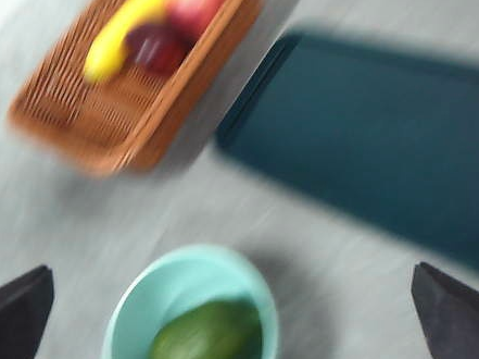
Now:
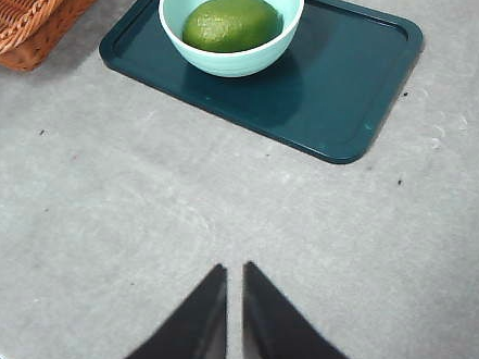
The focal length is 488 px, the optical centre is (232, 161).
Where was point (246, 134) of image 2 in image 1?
[370, 240]
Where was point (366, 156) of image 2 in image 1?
out of view
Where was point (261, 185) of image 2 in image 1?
[391, 309]
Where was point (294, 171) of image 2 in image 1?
hidden
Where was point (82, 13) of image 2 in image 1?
[194, 105]
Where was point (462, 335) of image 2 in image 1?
out of view
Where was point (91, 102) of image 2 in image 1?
[205, 205]
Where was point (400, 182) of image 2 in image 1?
out of view
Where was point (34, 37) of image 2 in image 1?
[148, 144]
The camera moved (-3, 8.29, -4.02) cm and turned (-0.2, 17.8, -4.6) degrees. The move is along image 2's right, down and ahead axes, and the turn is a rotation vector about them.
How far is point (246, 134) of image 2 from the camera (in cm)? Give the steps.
Same point in image 1: (370, 240)
Lens distortion: small
With the camera's turn undone = (370, 240) rotated by (0.2, -17.8, 4.6) degrees = (209, 240)
Disparity in y = 240 - 134 = 106 px
Pixels from centre = 240 - 161 = 79 px
Depth = (focal length × move down - pixels from centre × move ahead) / disparity = (488 × 8.29 - 79 × (-4.02)) / 106 = (4045.52 - (-317.58)) / 106 = 4363.1 / 106 = 41.2 cm
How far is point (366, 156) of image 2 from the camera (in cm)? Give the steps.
Same point in image 1: out of view, so can't triangulate
Estimated depth ≈ 39.0 cm
